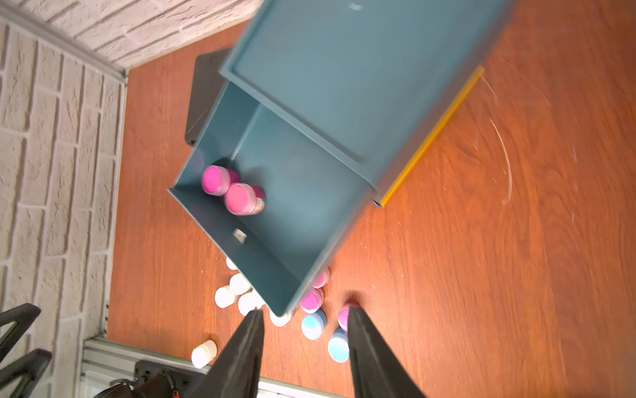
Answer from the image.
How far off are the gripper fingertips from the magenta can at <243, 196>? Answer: about 17.7 cm
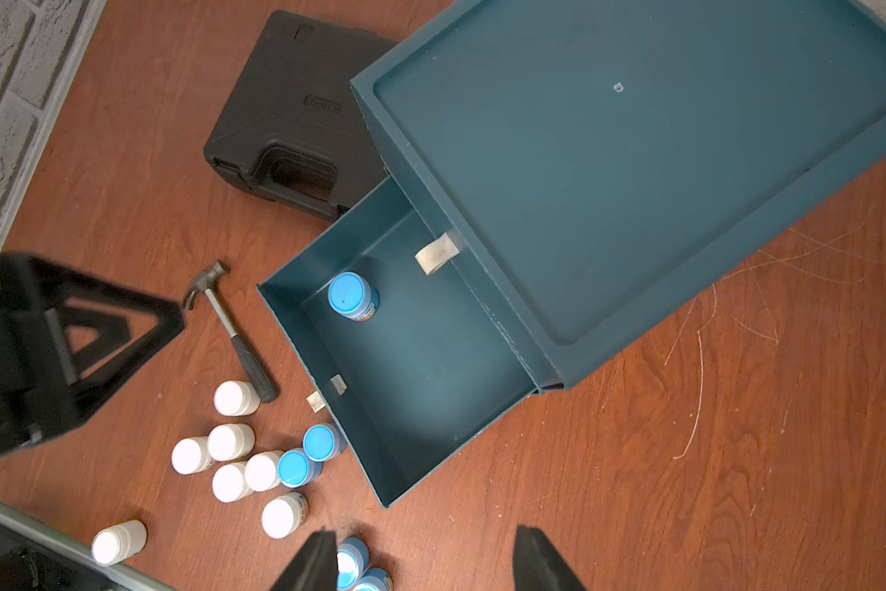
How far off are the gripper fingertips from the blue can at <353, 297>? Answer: about 25.5 cm
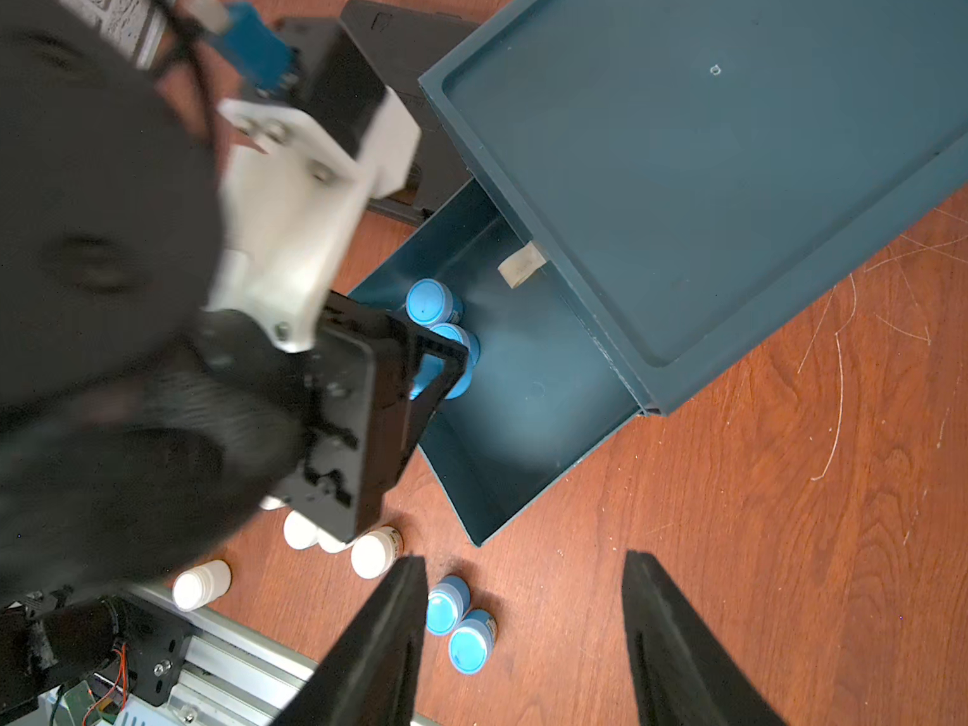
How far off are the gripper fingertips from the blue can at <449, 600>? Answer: about 30.6 cm
